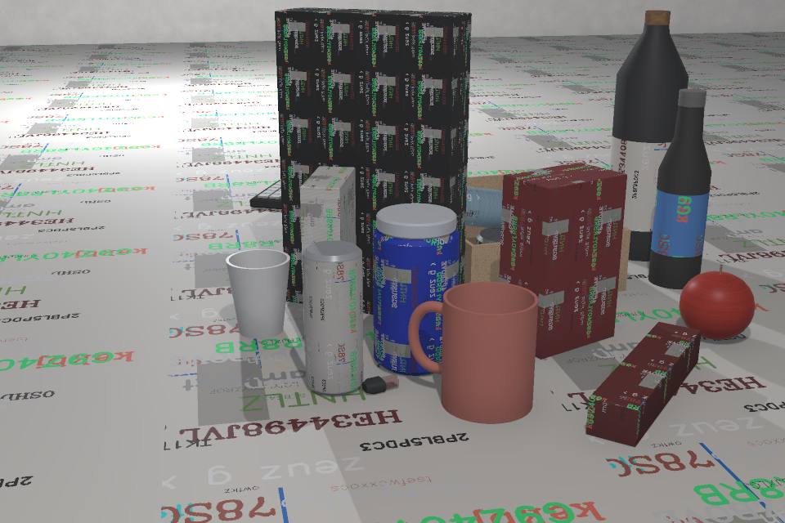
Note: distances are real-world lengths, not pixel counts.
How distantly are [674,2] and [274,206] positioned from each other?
10.771 feet

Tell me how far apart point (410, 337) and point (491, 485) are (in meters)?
0.18

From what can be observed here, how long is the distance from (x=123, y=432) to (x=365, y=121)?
398 millimetres

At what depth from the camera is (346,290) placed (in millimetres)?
834

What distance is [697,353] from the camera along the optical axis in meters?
0.93

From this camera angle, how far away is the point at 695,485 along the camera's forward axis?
28.61 inches

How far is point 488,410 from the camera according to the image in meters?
0.81

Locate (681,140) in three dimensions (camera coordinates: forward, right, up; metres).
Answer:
(1.095, 0.332, 0.139)

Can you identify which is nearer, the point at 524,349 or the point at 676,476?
the point at 676,476

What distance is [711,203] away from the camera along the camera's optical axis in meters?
1.50

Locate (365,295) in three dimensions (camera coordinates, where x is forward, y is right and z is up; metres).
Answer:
(1.051, -0.030, -0.037)

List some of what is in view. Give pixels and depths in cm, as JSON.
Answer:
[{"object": "bottle", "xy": [645, 123], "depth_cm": 117.9}]

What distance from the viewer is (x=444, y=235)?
0.87 m

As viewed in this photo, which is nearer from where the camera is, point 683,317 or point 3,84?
point 683,317

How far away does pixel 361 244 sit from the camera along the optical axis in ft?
3.39

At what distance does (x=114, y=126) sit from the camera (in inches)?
83.52

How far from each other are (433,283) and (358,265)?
79 mm

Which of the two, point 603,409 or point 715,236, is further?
point 715,236
